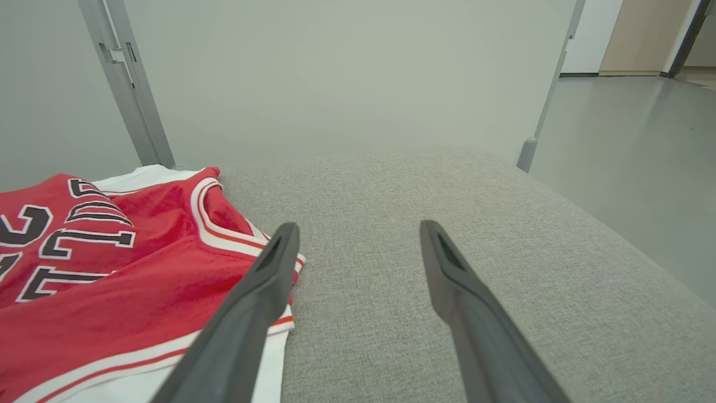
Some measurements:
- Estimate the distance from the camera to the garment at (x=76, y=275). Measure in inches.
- 8.3 in
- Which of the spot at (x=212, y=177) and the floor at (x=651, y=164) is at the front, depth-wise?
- the spot at (x=212, y=177)
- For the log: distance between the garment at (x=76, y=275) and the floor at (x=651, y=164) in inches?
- 101.8 in
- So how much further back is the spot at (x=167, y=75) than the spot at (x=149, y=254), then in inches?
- 14.4 in
